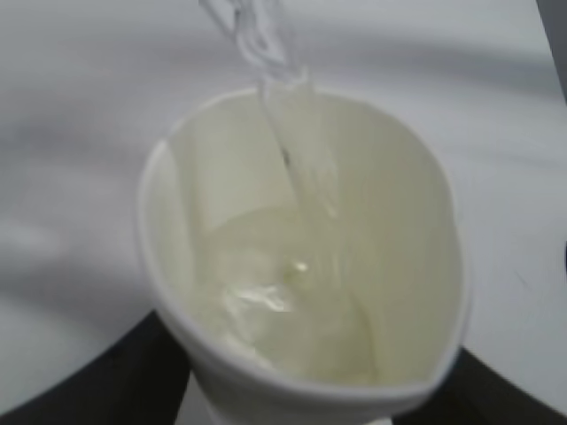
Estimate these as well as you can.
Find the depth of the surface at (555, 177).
Approximately 27.0 centimeters.

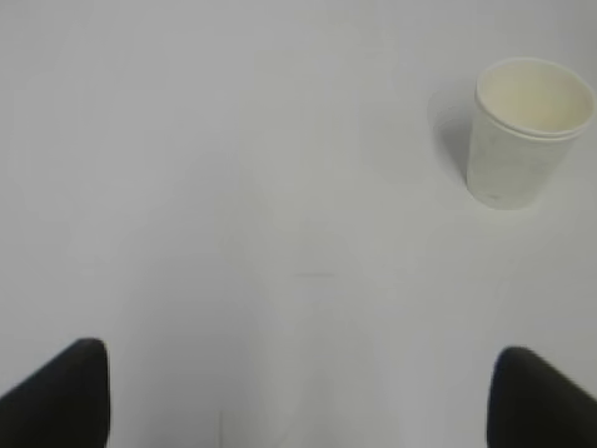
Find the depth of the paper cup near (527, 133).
Approximately 36.3 centimeters.

